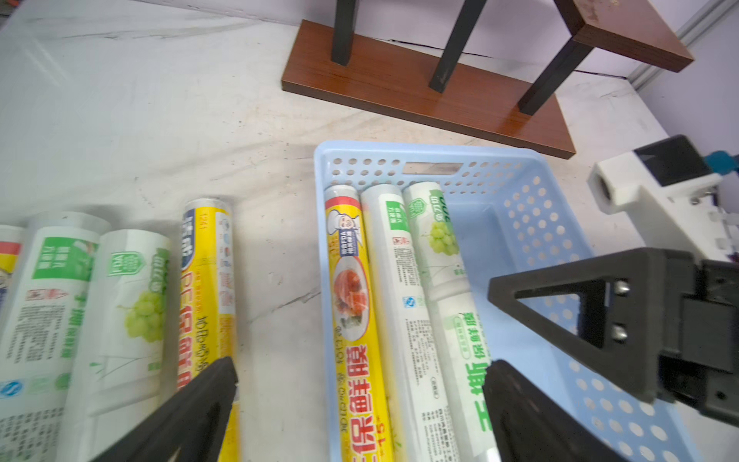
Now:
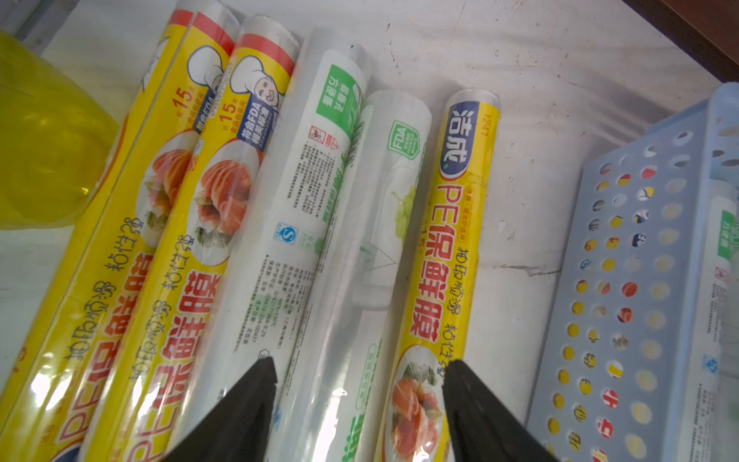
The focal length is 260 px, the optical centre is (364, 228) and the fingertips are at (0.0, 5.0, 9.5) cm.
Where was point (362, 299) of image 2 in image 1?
[100, 405]
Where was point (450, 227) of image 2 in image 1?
[188, 305]
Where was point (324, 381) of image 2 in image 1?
out of view
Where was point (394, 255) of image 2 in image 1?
[134, 352]
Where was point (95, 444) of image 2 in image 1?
out of view
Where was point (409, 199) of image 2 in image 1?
[143, 303]
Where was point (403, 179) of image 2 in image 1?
[128, 291]
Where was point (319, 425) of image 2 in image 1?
out of view
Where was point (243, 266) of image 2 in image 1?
out of view
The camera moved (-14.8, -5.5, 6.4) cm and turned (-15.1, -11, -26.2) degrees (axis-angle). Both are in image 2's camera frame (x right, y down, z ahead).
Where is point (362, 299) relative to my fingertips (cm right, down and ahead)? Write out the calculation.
Same point in image 1: (100, 405)
Lens distortion: small
Corrected for the turn = (100, 405) rotated by (15.1, 11, 26.2) degrees = (174, 211)
Parallax in x = 174 - 362 = -188 px
Pixels from centre = 174 - 364 = -190 px
Depth = (focal length * move right - pixels from centre * move ahead) / parallax = (260 * (-14.8) - (-190) * 6.4) / (-188) = (-3848 - (-1216)) / (-188) = -2632 / (-188) = 14.0 cm
Right of the camera ≈ -0.1 cm
Down from the camera ≈ 3.6 cm
From the fingertips = (right, down, depth) - fingertips = (-0.1, 3.6, 14.0) - (0.0, 5.0, 9.5) = (-0.1, -1.4, 4.5) cm
Would the fingertips close on that exact spot? no
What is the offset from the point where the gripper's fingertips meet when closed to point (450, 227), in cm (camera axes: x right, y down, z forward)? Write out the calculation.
Same point in image 1: (188, 305)
Lens distortion: small
Corrected for the turn = (188, 305) rotated by (15.1, 11, 26.2) degrees = (253, 167)
Parallax in x = 253 - 450 = -197 px
Pixels from centre = 253 - 364 = -111 px
Depth = (focal length * move right - pixels from centre * move ahead) / parallax = (260 * (-14.8) - (-111) * 6.4) / (-197) = (-3848 - (-710.4)) / (-197) = -3137.6 / (-197) = 15.9 cm
Right of the camera = (x - centre x) * depth / focal length = (450 - 364) * 15.9 / 260 = 5.3 cm
Down from the camera = (y - centre y) * depth / focal length = (227 - 228) * 15.9 / 260 = -0.1 cm
From the fingertips = (right, down, depth) - fingertips = (5.3, -0.1, 15.9) - (0.0, 5.0, 9.5) = (5.3, -5.1, 6.4) cm
Would the fingertips close on that exact spot? no
